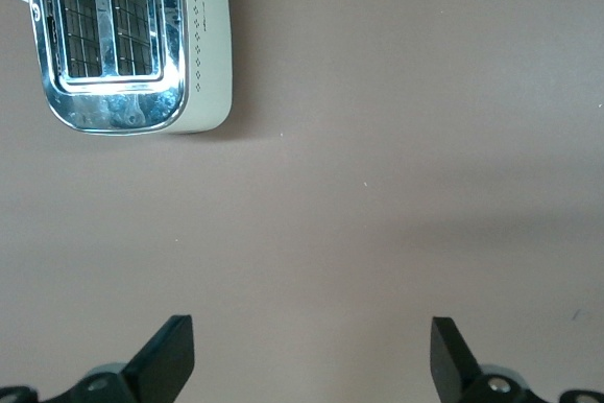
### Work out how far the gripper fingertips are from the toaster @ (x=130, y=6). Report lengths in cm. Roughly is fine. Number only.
41

